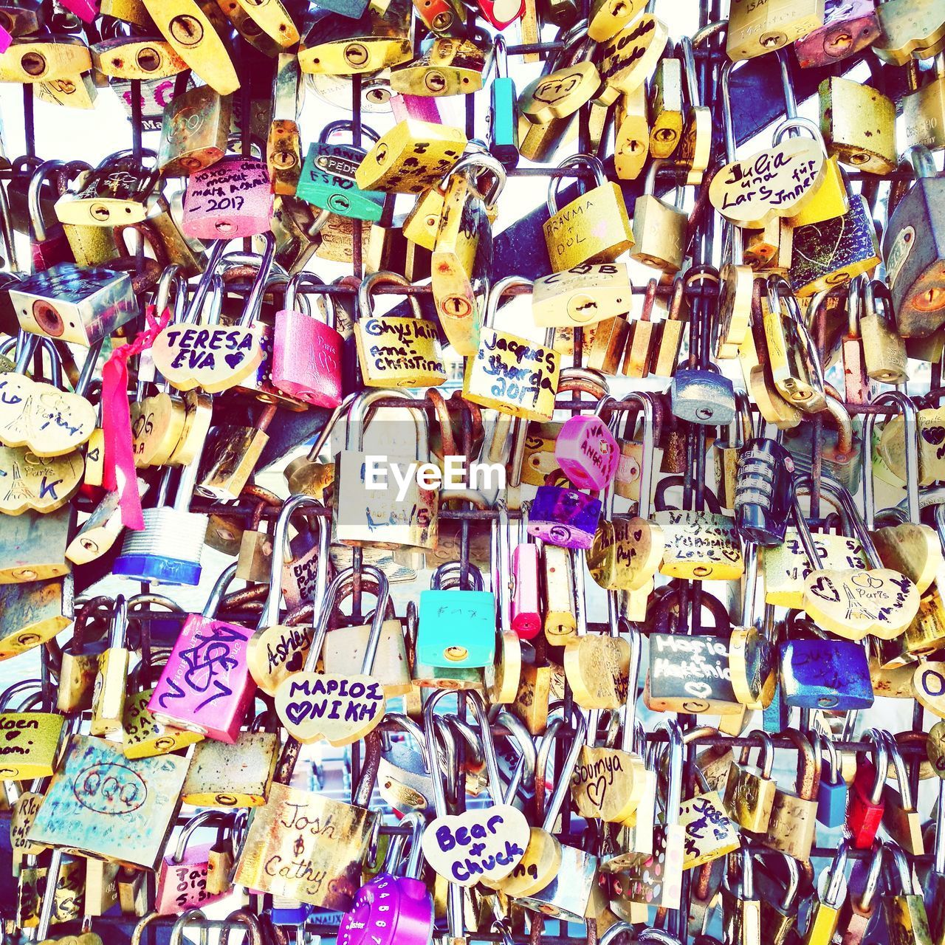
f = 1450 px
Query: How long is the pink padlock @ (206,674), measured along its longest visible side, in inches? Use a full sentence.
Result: The longest side of the pink padlock @ (206,674) is approximately 3.1 inches.
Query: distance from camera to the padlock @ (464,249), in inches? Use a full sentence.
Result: The z-distance from the camera to the padlock @ (464,249) is 25.8 inches.
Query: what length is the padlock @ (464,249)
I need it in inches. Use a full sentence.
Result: The length of the padlock @ (464,249) is about 3.4 inches.
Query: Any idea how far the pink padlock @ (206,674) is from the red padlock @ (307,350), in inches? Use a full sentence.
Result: The distance from the pink padlock @ (206,674) to the red padlock @ (307,350) is 6.3 inches.
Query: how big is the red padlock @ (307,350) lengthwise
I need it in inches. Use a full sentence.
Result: Based on the photo, the length of the red padlock @ (307,350) is estimated at 2.5 inches.
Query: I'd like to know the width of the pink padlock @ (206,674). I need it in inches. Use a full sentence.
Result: A grasp on the pink padlock @ (206,674) requires a jaw opening of about 1.7 inches.
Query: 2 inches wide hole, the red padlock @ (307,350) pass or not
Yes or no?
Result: Yes.
